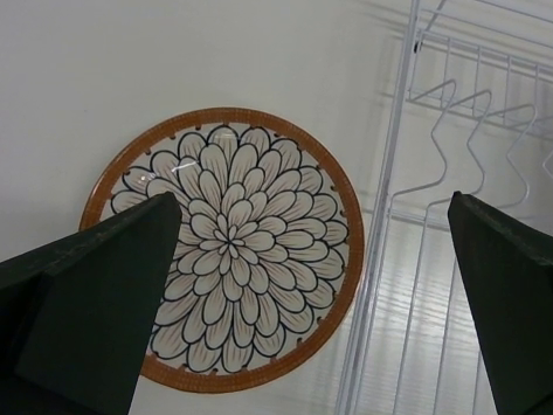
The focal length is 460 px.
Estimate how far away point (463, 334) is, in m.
0.381
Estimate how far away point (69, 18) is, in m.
0.394
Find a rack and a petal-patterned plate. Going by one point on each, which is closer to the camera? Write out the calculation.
Rack: pixel (526, 66), depth ≈ 46.9 cm
Petal-patterned plate: pixel (265, 270), depth ≈ 35.9 cm
Comparison: 35.9 < 46.9
Closer to the camera: petal-patterned plate
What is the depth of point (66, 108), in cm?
37.2
